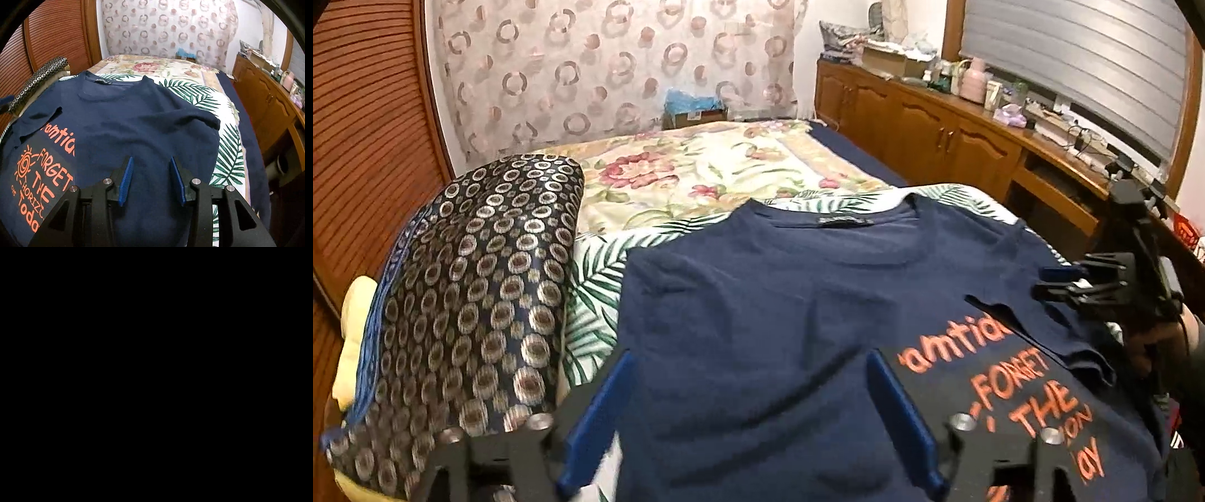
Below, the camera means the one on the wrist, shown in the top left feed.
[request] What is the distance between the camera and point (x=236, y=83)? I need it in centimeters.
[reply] 138.6cm.
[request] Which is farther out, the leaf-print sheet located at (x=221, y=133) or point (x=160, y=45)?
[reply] Point (x=160, y=45).
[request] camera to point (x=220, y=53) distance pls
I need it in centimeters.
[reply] 130.0cm.
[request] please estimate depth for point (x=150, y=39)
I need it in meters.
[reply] 1.452m.
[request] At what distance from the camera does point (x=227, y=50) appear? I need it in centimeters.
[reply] 123.2cm.
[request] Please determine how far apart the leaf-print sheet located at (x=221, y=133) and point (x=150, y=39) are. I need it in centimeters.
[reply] 192.0cm.
